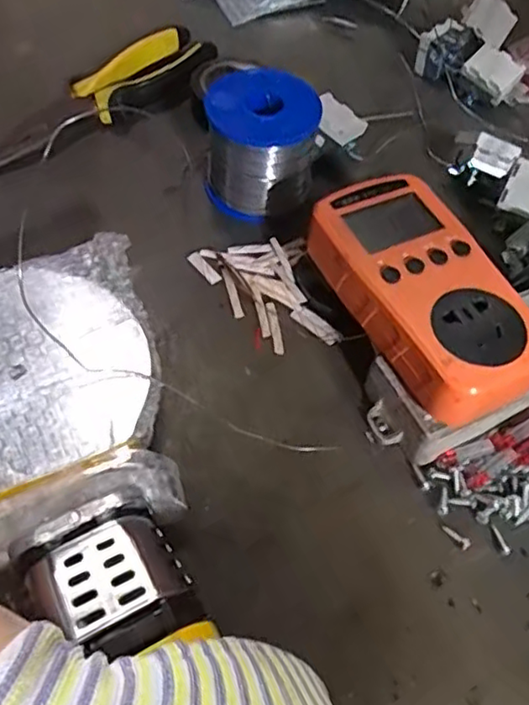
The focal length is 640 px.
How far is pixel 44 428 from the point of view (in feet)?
0.913

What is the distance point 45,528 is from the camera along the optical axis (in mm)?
244

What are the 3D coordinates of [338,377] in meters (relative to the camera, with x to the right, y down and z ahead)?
(0.040, 0.013, 0.341)

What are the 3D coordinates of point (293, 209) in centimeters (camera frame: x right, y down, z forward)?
(1.8, -8.8, 38.8)

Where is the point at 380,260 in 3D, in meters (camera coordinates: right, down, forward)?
(0.054, -0.043, 0.296)

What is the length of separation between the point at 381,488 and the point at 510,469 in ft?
0.210

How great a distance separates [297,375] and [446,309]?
9.2 centimetres

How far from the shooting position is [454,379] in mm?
267

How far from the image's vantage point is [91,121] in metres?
0.425

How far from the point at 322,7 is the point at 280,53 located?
5.6 cm

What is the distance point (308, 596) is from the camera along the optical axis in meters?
0.278

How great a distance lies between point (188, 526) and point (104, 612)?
2.72 inches

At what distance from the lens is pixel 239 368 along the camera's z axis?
337 mm

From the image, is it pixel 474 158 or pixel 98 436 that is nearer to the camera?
pixel 98 436

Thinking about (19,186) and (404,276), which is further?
(19,186)

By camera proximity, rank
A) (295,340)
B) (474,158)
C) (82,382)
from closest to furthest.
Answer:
(82,382)
(295,340)
(474,158)

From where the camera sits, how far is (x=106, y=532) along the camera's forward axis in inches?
9.55

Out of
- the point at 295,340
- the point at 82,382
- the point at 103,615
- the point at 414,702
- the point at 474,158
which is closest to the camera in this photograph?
the point at 103,615

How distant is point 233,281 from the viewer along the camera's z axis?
36.4 cm

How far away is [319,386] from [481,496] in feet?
0.315

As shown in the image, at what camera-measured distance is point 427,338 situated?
0.903 feet

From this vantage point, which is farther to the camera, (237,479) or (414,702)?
(237,479)

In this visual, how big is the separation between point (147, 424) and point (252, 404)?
0.062 meters
